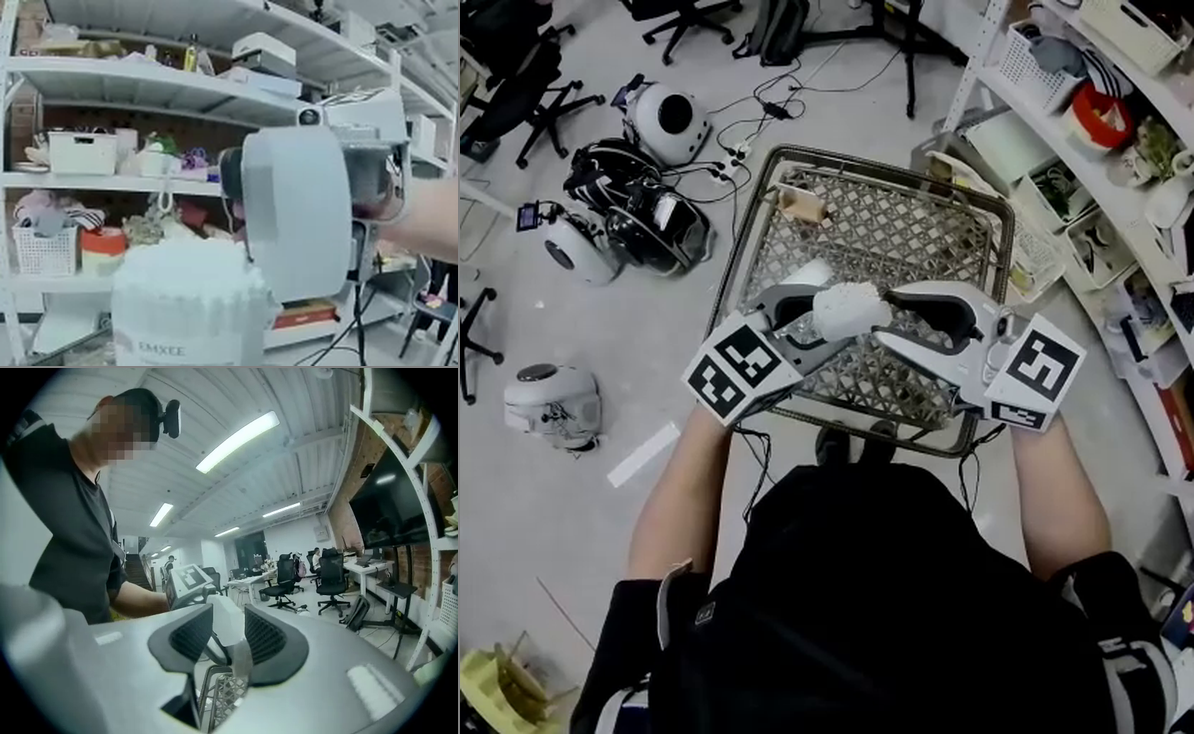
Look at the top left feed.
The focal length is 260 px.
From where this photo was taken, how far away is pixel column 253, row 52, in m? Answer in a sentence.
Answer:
In camera coordinates, pixel column 253, row 52 has a depth of 1.178 m.
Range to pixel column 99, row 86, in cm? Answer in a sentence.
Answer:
The z-distance from the camera to pixel column 99, row 86 is 109.4 cm.
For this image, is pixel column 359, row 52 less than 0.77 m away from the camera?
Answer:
no
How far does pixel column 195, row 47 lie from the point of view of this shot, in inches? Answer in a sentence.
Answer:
Pixel column 195, row 47 is at a depth of 43.0 in.
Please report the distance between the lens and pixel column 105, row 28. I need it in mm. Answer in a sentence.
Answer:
Pixel column 105, row 28 sits 1335 mm from the camera.
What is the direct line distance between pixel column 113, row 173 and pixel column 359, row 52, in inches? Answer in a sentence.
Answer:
The estimated distance from pixel column 359, row 52 to pixel column 113, row 173 is 56.8 in.
